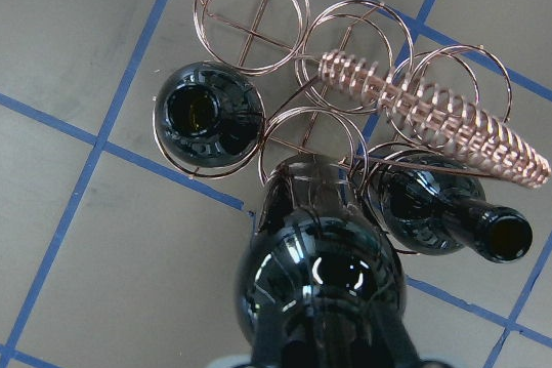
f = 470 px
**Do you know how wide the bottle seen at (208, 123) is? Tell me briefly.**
About 7.3 centimetres across.

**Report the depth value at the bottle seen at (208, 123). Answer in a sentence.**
The depth is 22.2 centimetres.

